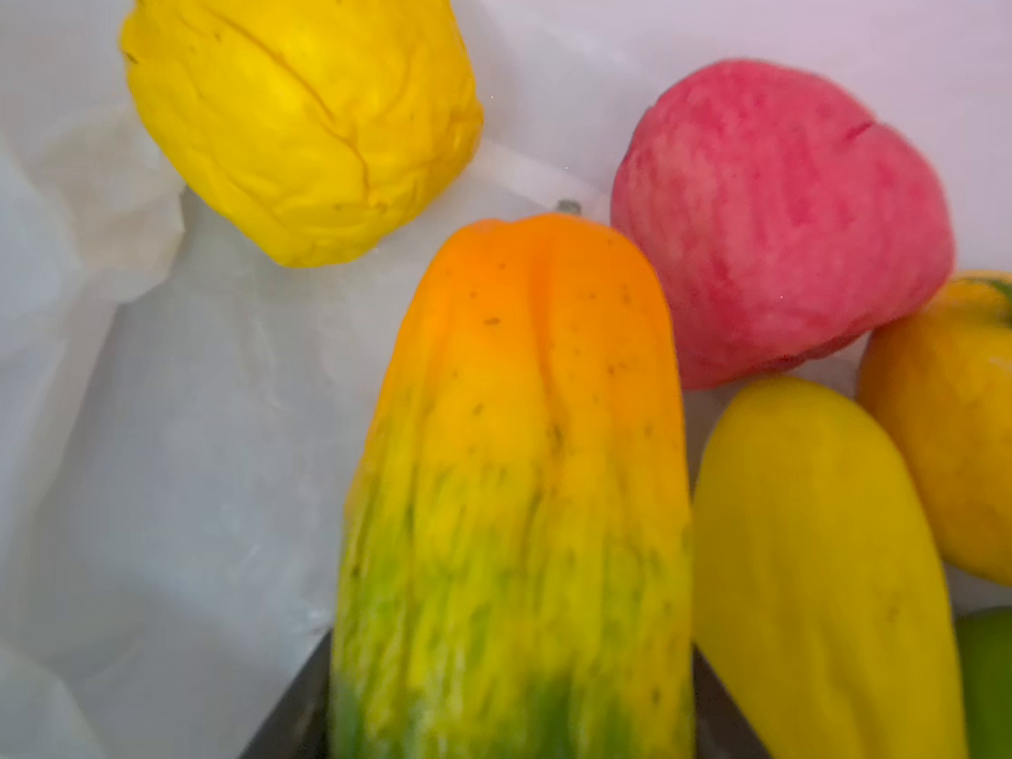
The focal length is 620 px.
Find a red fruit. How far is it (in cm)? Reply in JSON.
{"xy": [780, 203], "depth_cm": 11.4}
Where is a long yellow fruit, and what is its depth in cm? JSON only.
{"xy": [822, 592], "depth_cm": 10.9}
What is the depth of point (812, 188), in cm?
11.4
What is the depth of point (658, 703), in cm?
6.6
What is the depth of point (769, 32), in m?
0.21
